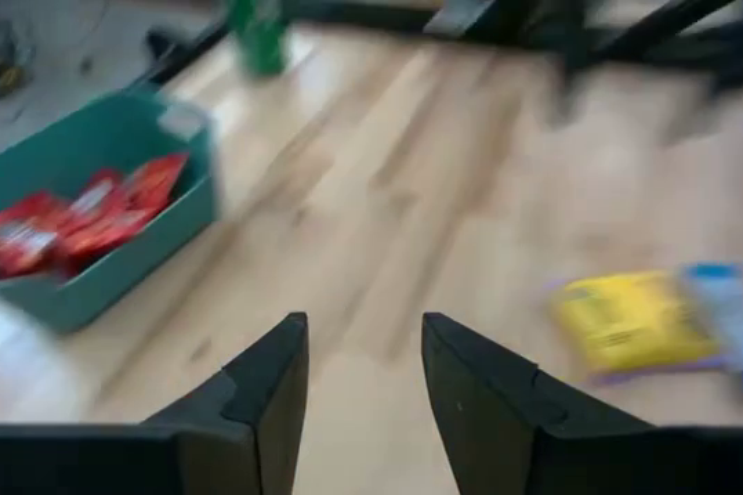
Looking at the image, are the gripper's fingertips to the left or to the right of the teal bin at (111, 136)?
(1) left
(2) right
=> 2
in the image, relative to the yellow packet at (623, 313), is the teal bin at (111, 136) left or right?
(1) left
(2) right
=> 1
To be placed on the teal bin at (111, 136), does the yellow packet at (623, 313) have to go down or up in the frame?
(1) down
(2) up
=> 2
Judging by depth from the camera, is the yellow packet at (623, 313) closer or farther than the teal bin at (111, 136)?
(1) closer
(2) farther
=> 1
